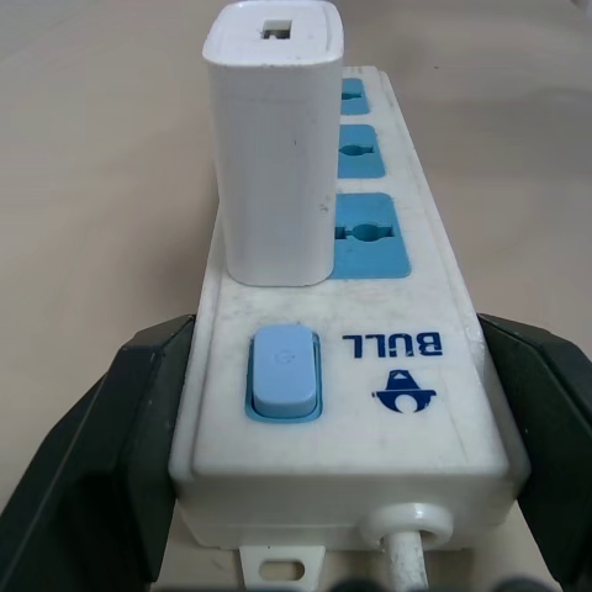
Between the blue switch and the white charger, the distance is 0.039 m.
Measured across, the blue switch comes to 0.012 m.
